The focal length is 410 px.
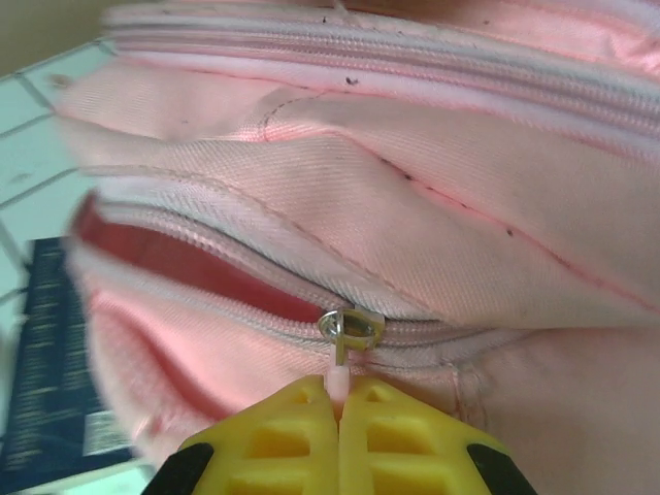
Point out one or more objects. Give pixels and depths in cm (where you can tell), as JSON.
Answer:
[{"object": "navy book", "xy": [52, 382], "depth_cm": 26.6}, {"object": "metal slider", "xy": [351, 328]}]

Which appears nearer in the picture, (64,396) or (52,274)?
(64,396)

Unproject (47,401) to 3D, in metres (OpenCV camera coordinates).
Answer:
(-0.181, 0.096, 0.258)

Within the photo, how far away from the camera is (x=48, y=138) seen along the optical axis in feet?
1.373

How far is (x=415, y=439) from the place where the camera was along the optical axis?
0.231 ft

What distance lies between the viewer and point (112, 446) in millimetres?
243

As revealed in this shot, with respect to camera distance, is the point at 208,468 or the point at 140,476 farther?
the point at 140,476

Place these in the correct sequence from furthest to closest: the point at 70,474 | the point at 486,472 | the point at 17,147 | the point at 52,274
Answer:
1. the point at 17,147
2. the point at 52,274
3. the point at 70,474
4. the point at 486,472

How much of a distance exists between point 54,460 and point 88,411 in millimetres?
29

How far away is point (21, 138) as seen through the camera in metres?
0.419

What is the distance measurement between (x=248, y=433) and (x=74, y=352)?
0.267 meters

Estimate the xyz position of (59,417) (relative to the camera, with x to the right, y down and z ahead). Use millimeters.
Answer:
(-170, 104, 253)

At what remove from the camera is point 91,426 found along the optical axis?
0.249 metres

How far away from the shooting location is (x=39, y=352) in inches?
10.92

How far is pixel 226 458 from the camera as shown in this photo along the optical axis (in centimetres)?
6.0

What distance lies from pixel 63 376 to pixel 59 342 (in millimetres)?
27

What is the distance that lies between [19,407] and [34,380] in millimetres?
18

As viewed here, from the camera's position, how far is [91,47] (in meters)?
0.516
